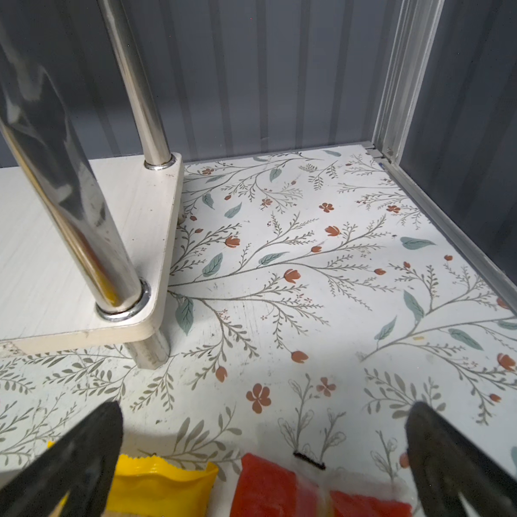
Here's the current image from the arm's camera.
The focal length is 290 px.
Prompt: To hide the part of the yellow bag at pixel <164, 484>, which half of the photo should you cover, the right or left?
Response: left

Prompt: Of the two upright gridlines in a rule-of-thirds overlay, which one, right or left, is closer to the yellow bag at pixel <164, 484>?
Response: left

